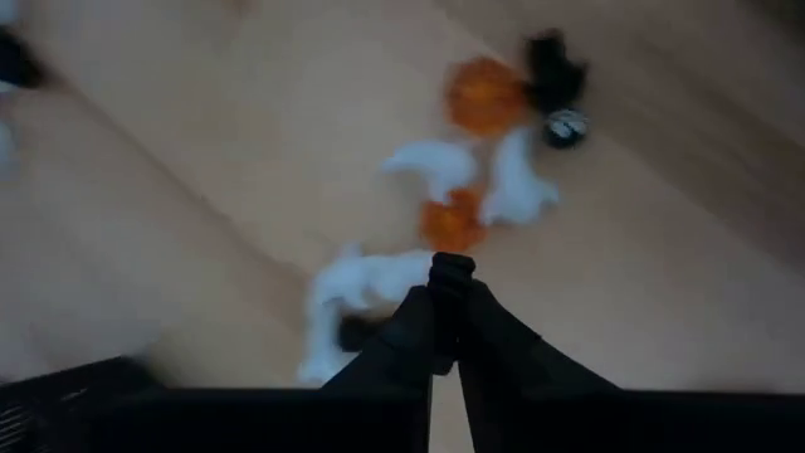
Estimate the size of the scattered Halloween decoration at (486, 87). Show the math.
Real size ≈ 2.6 cm
Edge pixels: (486, 58), (486, 136)
Size in the image = 136 − 58 = 78 px
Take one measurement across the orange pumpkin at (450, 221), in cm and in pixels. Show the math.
Real size ≈ 1.9 cm
Edge pixels: (421, 226), (477, 218)
Size in the image = √((477 − 421)² + (226 − 218)²) = 57 px
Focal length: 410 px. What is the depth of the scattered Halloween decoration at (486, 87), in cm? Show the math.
Distance = focal length × real size / size in the image = 410 × 2.6 / 78 = 13.7 cm
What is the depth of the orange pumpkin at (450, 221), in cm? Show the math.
Distance = focal length × real size / size in the image = 410 × 1.9 / 57 = 13.7 cm
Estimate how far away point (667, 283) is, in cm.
13.3
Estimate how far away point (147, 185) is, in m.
0.182
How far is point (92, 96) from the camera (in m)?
0.182
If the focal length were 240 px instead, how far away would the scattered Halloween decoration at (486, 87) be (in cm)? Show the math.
Distance = focal length × real size / size in the image = 240 × 2.6 / 78 = 8.0 cm
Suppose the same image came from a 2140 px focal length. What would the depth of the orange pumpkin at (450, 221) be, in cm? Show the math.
Distance = focal length × real size / size in the image = 2140 × 1.9 / 57 = 71.3 cm
